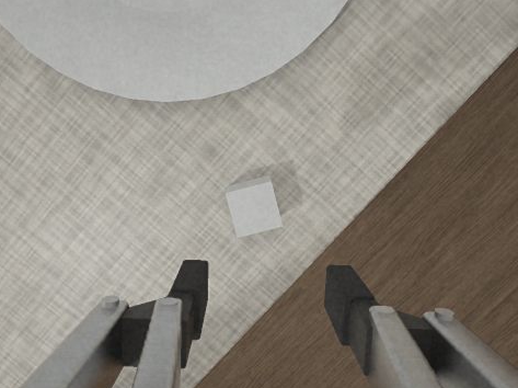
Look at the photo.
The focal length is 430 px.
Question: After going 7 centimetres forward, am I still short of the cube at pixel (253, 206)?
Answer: yes

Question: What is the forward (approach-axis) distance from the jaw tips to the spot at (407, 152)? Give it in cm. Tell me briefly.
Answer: 14.1 centimetres or so.

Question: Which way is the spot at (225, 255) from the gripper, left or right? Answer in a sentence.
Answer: For the spot at (225, 255), it's left.

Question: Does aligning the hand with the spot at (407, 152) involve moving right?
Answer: yes

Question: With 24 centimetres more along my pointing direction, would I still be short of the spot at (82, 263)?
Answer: no

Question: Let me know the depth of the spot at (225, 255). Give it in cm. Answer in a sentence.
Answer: The spot at (225, 255) sits about 29.8 centimetres away.

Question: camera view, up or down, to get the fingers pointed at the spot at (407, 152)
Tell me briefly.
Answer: Up from the camera's view.

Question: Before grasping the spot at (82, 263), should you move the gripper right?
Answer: no

